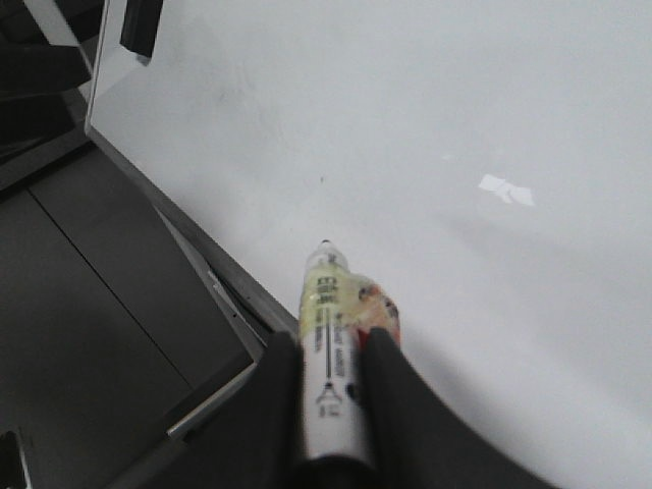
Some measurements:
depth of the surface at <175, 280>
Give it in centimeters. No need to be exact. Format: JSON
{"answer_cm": 113}

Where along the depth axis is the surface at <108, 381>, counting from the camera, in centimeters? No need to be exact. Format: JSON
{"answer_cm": 114}

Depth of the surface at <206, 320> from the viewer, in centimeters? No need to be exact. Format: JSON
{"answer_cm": 122}

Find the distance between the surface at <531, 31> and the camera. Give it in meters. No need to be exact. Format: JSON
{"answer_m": 0.24}

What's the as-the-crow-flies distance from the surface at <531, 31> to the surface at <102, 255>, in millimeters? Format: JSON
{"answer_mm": 968}

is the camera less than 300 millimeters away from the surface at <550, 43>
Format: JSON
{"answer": true}

